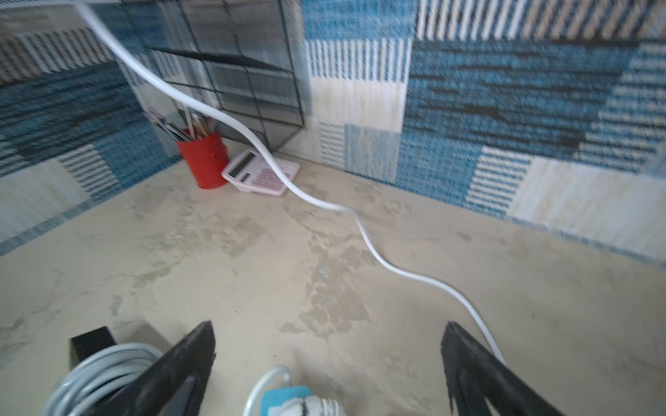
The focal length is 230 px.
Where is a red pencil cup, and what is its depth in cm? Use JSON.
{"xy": [204, 155], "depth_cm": 51.4}
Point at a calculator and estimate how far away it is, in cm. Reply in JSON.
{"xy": [248, 172], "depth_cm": 54.9}
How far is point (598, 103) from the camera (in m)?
0.295
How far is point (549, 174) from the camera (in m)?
0.361
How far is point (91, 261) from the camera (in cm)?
42.6
